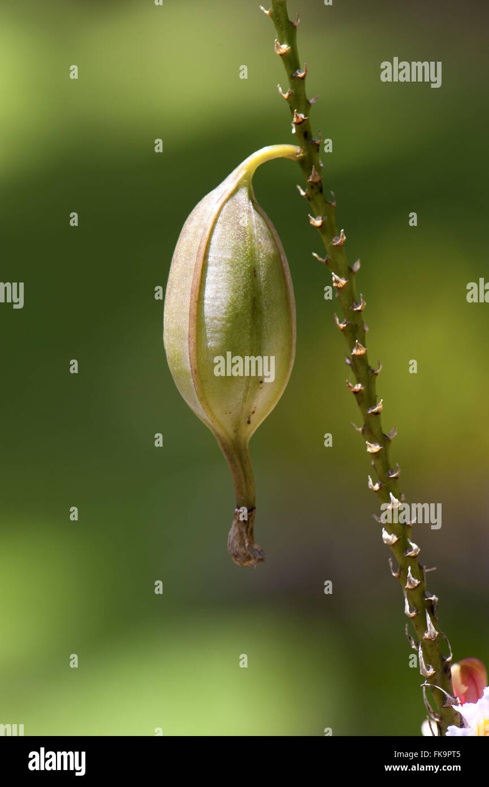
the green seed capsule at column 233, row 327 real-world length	5 cm.
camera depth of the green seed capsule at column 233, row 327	14 cm.
